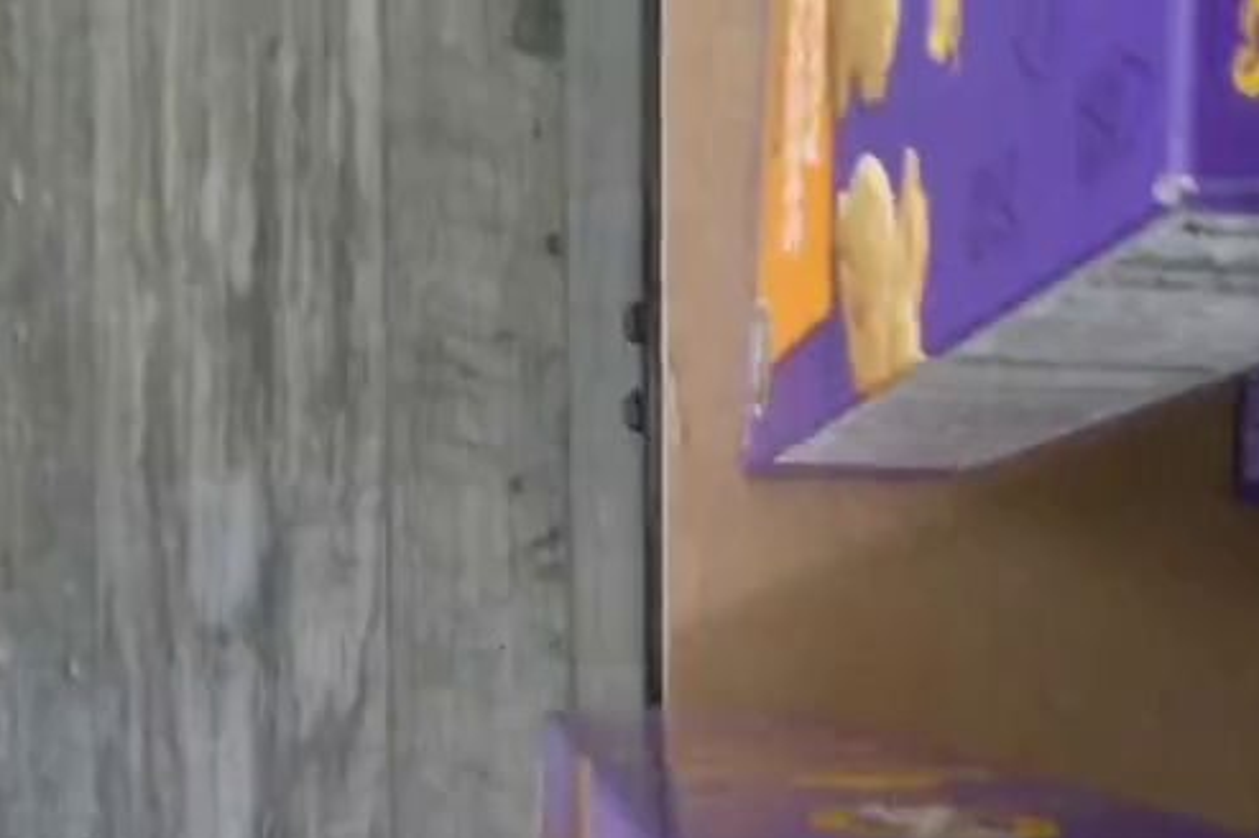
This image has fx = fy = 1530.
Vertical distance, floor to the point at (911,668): 2.8 inches
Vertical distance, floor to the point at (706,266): 2.6 inches
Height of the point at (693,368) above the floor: 2.6 inches
